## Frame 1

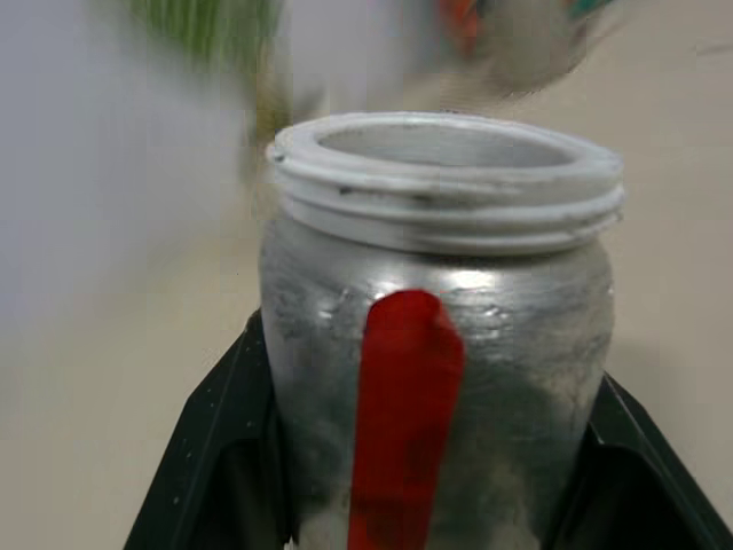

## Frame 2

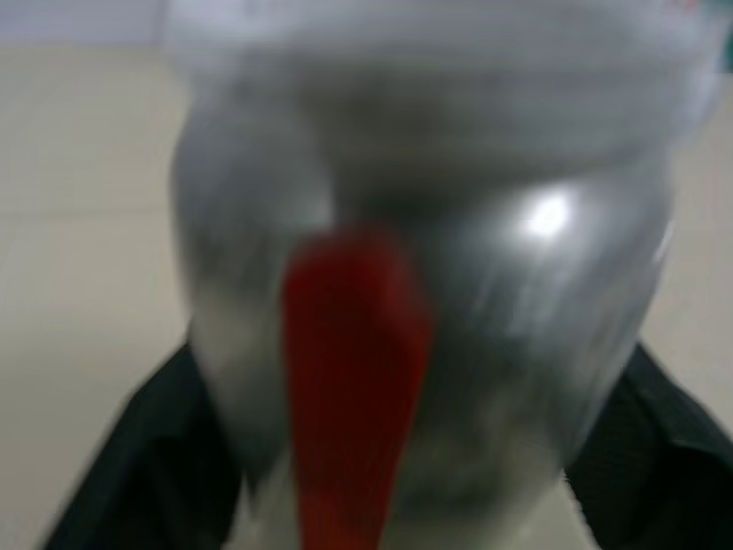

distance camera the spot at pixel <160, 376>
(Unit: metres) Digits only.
0.066
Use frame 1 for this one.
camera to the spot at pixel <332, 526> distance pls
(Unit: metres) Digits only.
0.062
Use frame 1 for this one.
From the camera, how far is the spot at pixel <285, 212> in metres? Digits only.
0.065
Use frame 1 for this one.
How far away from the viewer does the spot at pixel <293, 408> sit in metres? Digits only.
0.061
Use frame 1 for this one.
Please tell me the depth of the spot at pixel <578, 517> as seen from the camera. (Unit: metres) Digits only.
0.064
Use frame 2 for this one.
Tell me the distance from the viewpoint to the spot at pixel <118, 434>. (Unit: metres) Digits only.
0.062
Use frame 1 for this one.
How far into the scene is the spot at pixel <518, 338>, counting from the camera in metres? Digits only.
0.055
